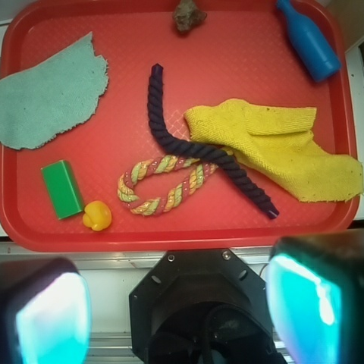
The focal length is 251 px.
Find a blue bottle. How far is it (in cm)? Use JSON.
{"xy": [309, 39], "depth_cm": 29.3}
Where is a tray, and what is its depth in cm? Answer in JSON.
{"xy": [177, 232], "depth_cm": 29.8}
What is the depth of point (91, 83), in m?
0.304
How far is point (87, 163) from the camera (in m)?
0.302
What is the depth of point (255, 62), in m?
0.315
